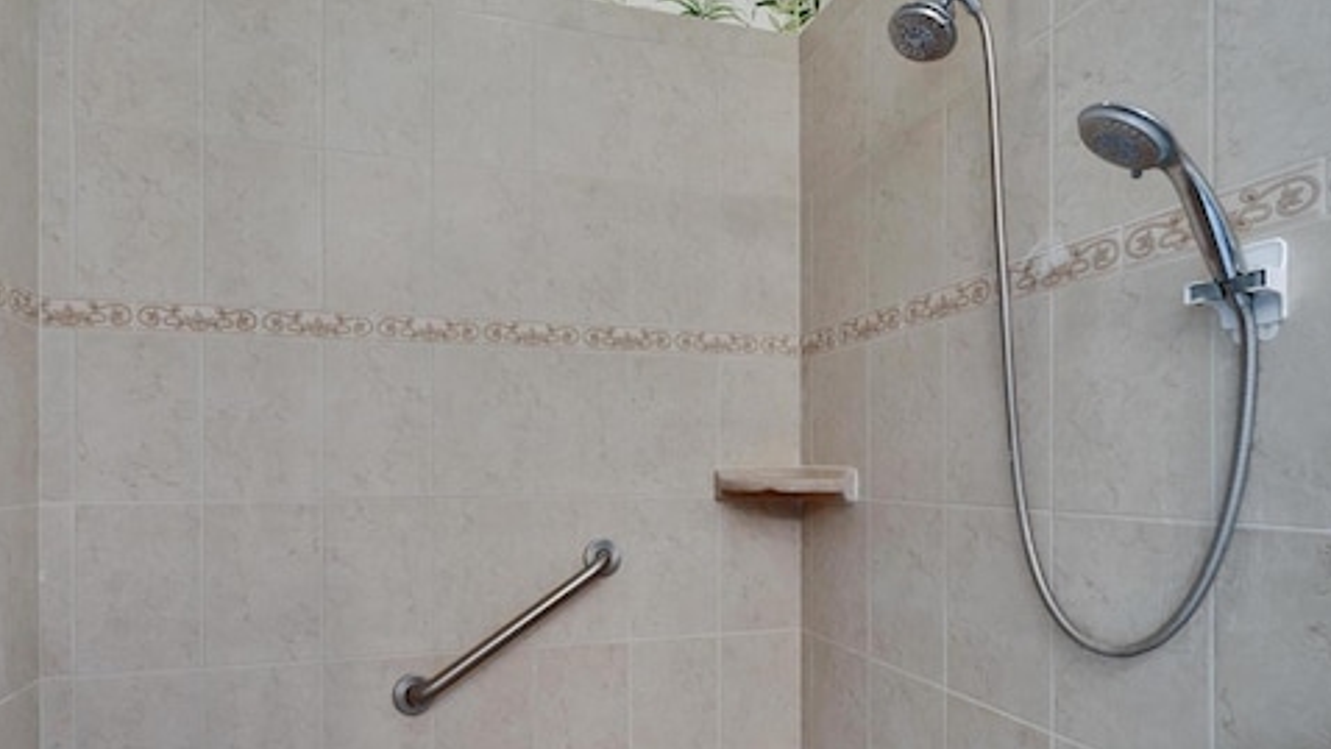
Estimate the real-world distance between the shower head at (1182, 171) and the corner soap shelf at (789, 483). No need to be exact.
0.7 m.
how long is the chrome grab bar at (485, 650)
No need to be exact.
0.5 m.
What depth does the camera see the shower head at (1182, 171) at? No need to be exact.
0.8 m.
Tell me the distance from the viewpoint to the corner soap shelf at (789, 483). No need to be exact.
1.5 m.
